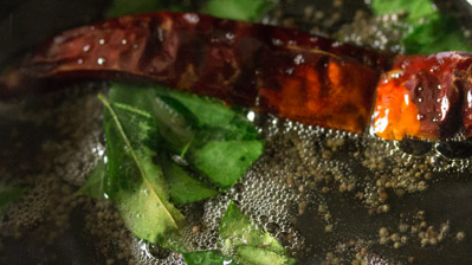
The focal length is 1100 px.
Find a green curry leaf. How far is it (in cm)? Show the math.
Pixel: (137, 176)
Endpoints: (104, 97), (162, 245)
Size in pixels = √((162 − 104)² + (245 − 97)²) = 159 px
Physical size ≈ 3.2 cm
Distance = focal length × physical size ÷ size in pixels = 1100 × 3.2 ÷ 159 = 22.1 cm
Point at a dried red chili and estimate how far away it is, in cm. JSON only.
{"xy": [272, 72], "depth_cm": 22.3}
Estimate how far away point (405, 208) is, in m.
0.218
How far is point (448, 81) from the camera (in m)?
0.214
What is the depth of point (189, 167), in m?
0.223
